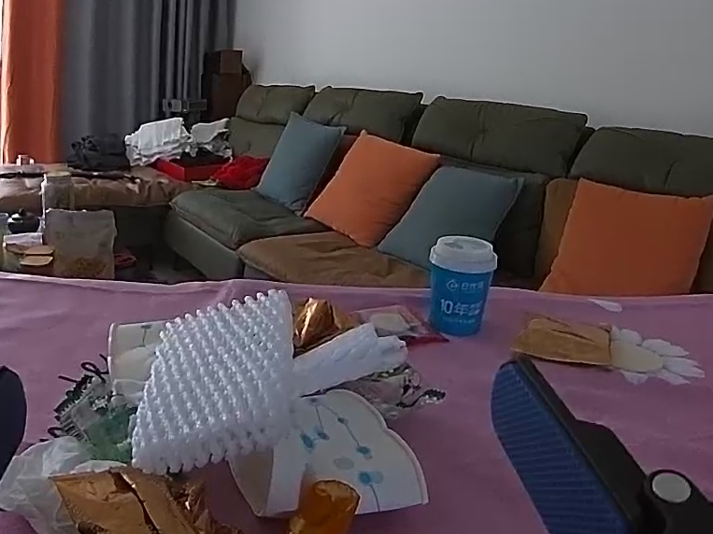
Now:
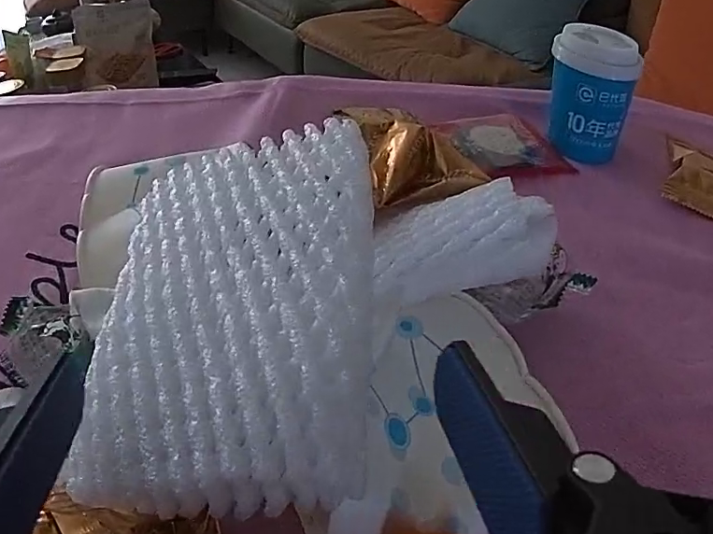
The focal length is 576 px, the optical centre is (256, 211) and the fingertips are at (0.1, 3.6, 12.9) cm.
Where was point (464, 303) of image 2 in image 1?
[349, 396]
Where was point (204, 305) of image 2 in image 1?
[199, 381]
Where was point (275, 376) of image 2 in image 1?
[239, 409]
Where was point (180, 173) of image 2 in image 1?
[184, 318]
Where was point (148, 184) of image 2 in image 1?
[156, 330]
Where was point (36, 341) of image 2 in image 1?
[90, 409]
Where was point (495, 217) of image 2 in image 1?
[361, 342]
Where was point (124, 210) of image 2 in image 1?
[137, 347]
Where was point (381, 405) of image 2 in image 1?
[298, 427]
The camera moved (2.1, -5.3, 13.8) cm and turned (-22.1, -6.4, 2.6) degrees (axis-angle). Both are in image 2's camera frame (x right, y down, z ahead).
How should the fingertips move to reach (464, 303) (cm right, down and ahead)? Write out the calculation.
Match in image 1: (349, 396)
Lens distortion: small
Corrected for the turn = (349, 396) rotated by (22.1, 6.4, -2.6) degrees = (415, 164)
Disparity in y = 164 - 303 = -139 px
Pixels from centre = 164 - 211 = -47 px
Depth = (focal length × move down - pixels from centre × move ahead) / disparity = (576 × (-5.3) - (-47) × 13.8) / (-139) = (-3052.8 - (-648.6)) / (-139) = -2404.2 / (-139) = 17.3 cm
Right of the camera ≈ 6.6 cm
Down from the camera ≈ 2.9 cm
From the fingertips = (right, down, depth) - fingertips = (6.6, 2.9, 17.3) - (0.1, 3.6, 12.9) = (6.5, -0.7, 4.4) cm
Would the fingertips close on that exact spot? no
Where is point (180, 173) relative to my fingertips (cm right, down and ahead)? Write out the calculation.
Match in image 1: (184, 318)
Lens distortion: small
Corrected for the turn = (184, 318) rotated by (22.1, 6.4, -2.6) degrees = (249, 95)
Disparity in y = 95 - 173 = -78 px
Pixels from centre = 95 - 211 = -116 px
Depth = (focal length × move down - pixels from centre × move ahead) / disparity = (576 × (-5.3) - (-116) × 13.8) / (-78) = (-3052.8 - (-1600.8)) / (-78) = -1452 / (-78) = 18.6 cm
Right of the camera = (x - centre x) × depth / focal length = (180 - 256) × 18.6 / 576 = -2.5 cm
Down from the camera = (y - centre y) × depth / focal length = (173 - 211) × 18.6 / 576 = -1.2 cm
From the fingertips = (right, down, depth) - fingertips = (-2.5, -1.2, 18.6) - (0.1, 3.6, 12.9) = (-2.6, -4.8, 5.7) cm
Would the fingertips close on that exact spot? no
